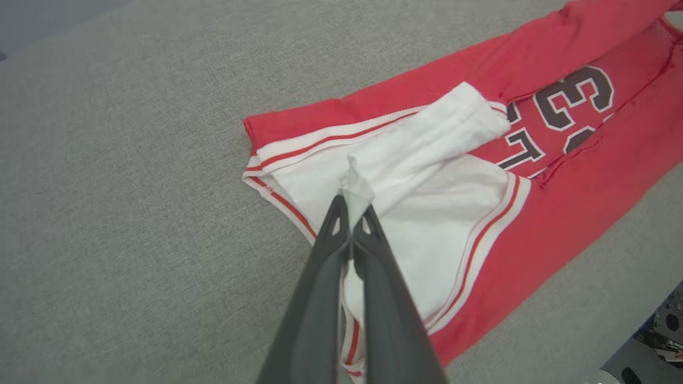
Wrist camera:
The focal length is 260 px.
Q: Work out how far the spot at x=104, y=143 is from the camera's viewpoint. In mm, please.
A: around 190 mm
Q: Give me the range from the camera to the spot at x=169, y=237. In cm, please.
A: around 17.3 cm
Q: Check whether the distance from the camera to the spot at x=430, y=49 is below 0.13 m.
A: no
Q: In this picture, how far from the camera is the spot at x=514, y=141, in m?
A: around 0.198 m
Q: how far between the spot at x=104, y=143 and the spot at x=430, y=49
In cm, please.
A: around 27.1 cm
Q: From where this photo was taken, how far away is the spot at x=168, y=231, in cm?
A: around 17.4 cm
